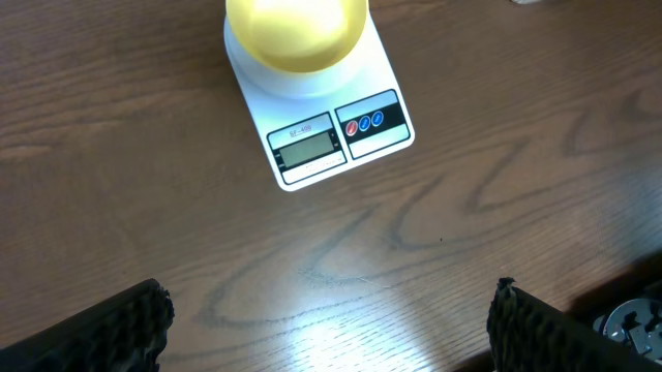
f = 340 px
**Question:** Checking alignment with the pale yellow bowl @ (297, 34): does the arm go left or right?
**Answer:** left

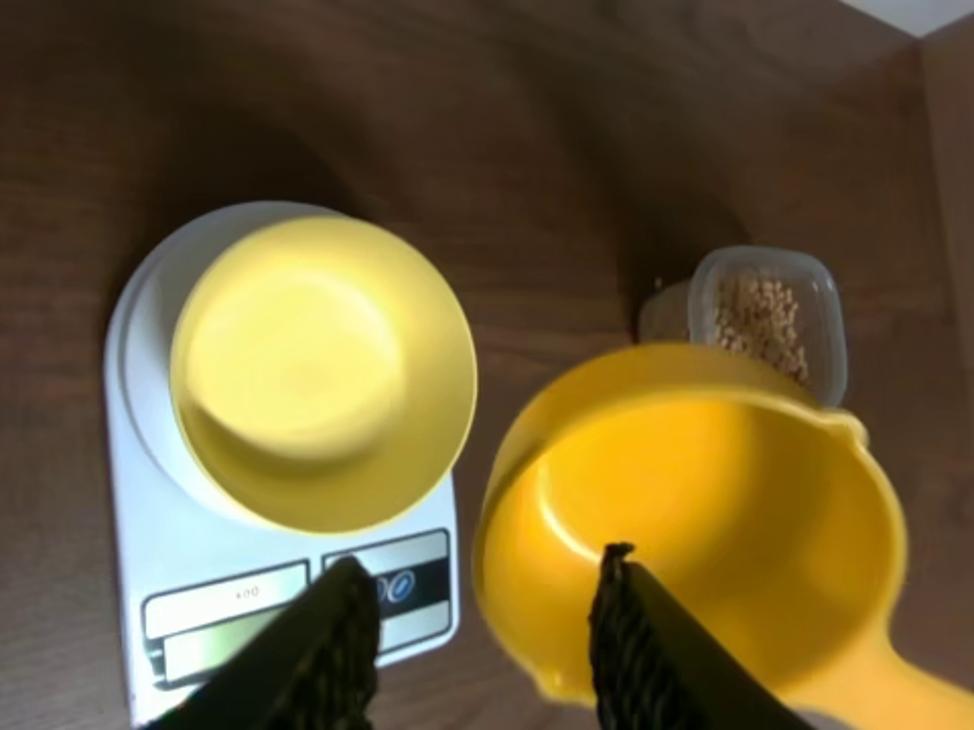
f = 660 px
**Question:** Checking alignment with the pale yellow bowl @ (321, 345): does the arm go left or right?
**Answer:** left

